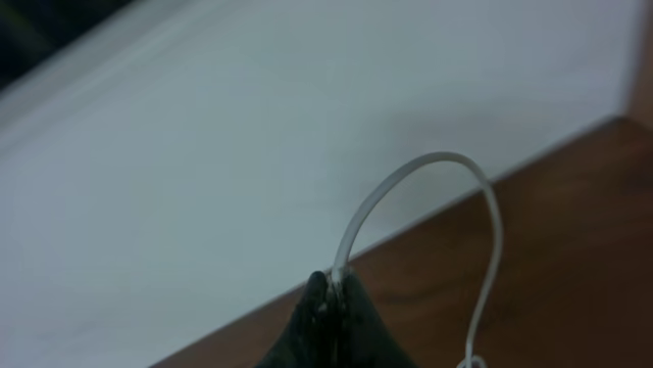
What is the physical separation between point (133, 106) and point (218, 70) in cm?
7.7

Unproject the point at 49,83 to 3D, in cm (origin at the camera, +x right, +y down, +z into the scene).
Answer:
(-22.3, -8.0, 26.6)

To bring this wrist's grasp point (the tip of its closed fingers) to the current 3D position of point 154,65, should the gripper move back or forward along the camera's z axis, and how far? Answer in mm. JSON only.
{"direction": "forward", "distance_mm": 164}

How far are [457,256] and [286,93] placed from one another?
0.293 m

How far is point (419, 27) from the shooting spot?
298mm

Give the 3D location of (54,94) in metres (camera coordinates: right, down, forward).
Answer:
(-0.214, -0.070, 0.261)

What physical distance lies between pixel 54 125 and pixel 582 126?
1.978ft

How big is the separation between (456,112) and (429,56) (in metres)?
0.084

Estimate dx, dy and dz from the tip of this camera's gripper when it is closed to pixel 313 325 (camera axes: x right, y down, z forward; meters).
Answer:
(-0.002, -0.006, -0.029)

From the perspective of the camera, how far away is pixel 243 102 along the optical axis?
296 mm

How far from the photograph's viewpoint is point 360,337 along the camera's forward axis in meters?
0.061

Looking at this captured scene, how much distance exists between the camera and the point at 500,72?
1.163 feet

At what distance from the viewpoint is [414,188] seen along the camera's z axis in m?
0.432

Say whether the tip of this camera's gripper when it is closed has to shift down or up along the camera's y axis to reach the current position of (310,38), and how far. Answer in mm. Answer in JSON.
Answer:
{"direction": "up", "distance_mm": 156}

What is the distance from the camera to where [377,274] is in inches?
17.73

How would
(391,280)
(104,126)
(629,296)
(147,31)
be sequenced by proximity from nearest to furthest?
(147,31), (104,126), (629,296), (391,280)

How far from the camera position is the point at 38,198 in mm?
298

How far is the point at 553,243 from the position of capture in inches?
14.97

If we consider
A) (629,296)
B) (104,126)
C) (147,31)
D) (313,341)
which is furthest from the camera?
(629,296)

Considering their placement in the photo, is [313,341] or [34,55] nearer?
[313,341]

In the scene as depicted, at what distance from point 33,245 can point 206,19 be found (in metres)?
0.284

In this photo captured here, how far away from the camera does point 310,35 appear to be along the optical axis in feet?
0.907

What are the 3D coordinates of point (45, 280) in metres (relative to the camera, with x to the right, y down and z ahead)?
(-0.303, 0.107, 0.357)

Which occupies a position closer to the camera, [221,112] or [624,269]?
[221,112]

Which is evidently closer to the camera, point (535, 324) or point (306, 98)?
point (306, 98)

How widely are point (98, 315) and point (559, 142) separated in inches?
25.76

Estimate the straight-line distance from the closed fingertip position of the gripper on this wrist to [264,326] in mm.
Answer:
424
